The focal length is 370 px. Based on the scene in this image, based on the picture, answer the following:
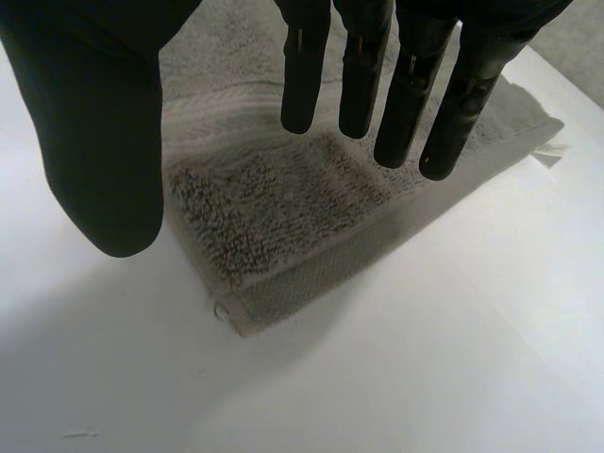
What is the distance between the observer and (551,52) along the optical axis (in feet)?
1.83

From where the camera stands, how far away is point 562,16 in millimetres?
535

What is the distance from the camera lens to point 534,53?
563 millimetres

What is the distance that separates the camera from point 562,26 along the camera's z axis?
0.54m

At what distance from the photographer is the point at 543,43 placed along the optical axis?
1.839ft

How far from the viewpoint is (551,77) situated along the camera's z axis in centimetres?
53.5

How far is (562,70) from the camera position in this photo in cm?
55.8

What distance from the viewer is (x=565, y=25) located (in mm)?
536
